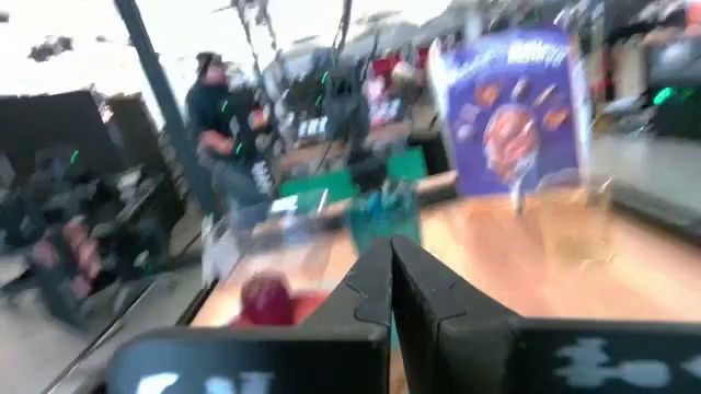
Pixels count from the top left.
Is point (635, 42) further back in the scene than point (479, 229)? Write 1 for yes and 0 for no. 1
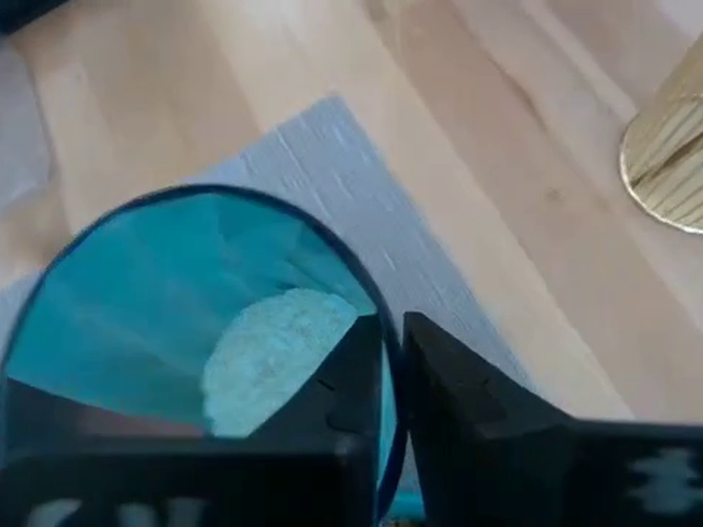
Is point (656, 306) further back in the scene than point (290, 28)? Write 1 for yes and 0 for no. 0
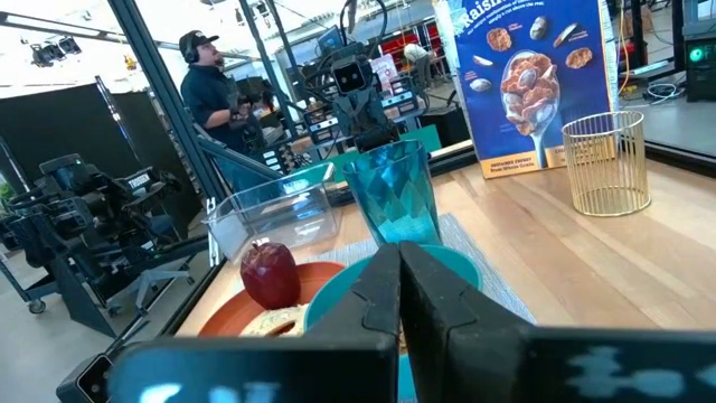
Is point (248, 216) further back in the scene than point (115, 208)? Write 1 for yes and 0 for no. 0
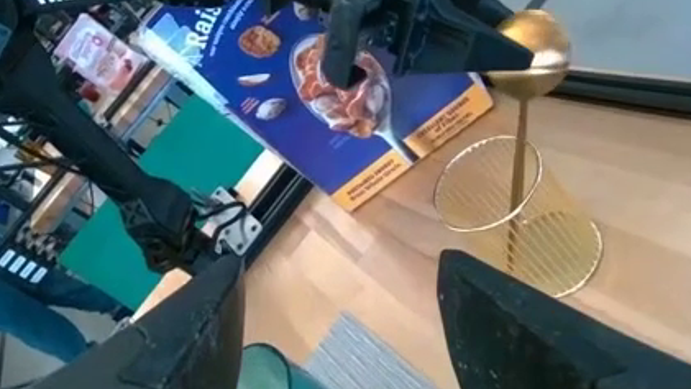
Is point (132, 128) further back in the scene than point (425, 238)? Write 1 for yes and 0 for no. 1
